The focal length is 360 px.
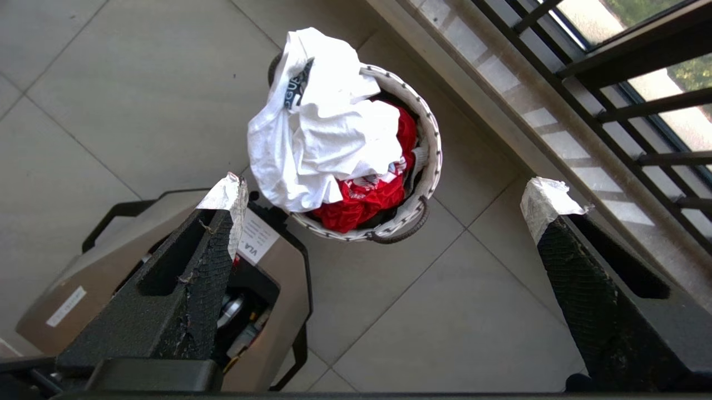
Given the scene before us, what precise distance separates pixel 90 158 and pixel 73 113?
12.0 centimetres

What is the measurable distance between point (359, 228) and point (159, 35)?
700mm

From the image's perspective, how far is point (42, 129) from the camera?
0.92 m

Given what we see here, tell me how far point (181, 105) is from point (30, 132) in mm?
398

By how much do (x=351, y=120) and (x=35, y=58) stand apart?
85.9 centimetres

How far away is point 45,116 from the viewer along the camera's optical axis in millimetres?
915

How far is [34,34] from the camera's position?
88.2 cm

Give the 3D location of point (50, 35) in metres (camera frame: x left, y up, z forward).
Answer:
(0.750, 0.420, 0.882)

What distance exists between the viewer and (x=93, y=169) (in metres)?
0.94

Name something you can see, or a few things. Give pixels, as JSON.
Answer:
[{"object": "laundry basket", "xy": [429, 139]}]

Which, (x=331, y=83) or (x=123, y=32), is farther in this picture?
(x=123, y=32)

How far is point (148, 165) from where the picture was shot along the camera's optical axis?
934 mm

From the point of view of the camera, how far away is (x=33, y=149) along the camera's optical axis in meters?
0.93

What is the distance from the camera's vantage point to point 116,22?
0.88 meters

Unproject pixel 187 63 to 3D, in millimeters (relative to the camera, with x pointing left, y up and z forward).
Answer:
(419, 357, 897)

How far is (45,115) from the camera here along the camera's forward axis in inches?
35.99
